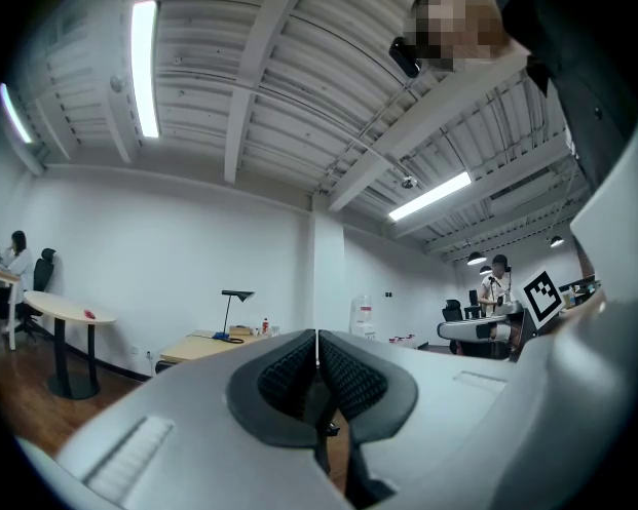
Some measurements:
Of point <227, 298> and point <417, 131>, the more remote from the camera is point <227, 298>.
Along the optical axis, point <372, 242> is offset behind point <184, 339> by 221cm.
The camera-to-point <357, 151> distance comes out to 180cm.
